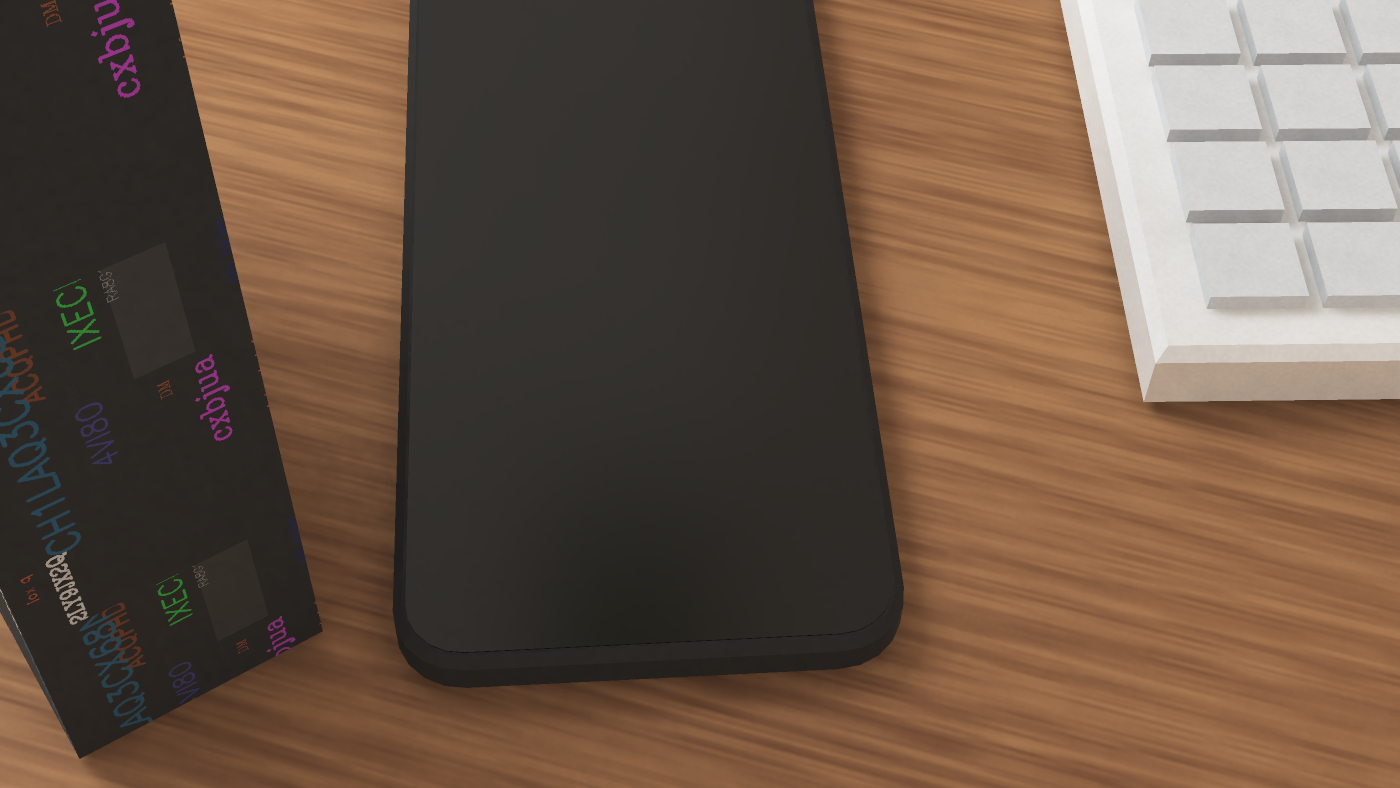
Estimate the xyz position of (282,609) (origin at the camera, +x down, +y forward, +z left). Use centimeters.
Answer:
(3.1, 29.4, 6.0)

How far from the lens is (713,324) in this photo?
33.3cm

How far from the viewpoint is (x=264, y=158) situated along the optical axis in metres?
0.37

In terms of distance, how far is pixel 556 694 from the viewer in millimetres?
299

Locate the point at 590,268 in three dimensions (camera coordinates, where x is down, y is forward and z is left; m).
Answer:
(-0.021, 0.340, 0.018)

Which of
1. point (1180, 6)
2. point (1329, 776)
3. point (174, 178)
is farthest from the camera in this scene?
point (1180, 6)

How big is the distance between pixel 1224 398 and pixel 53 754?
0.19 metres

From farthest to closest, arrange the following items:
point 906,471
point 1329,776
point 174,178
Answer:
point 906,471 > point 1329,776 > point 174,178

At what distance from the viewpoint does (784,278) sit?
33.9 centimetres

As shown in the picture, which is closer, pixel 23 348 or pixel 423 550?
pixel 23 348

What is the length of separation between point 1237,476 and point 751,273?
3.36 inches

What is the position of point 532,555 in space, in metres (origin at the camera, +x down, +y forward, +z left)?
(0.024, 0.304, 0.025)

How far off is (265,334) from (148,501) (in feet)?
0.27

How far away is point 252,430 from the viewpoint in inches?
10.33

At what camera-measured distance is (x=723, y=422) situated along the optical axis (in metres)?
0.32

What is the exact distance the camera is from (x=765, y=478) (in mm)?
314

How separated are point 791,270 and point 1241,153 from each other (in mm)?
80

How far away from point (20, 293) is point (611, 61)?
166 mm

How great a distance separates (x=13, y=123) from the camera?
207 mm

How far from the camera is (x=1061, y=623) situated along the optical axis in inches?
12.13

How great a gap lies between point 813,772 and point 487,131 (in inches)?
5.21

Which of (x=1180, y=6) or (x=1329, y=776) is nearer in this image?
(x=1329, y=776)

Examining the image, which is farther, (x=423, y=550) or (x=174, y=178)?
(x=423, y=550)
